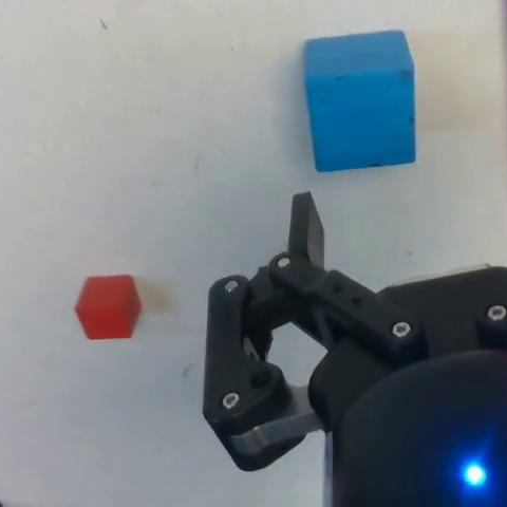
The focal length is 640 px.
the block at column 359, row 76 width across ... 4.9 centimeters
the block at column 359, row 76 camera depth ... 28.9 centimeters
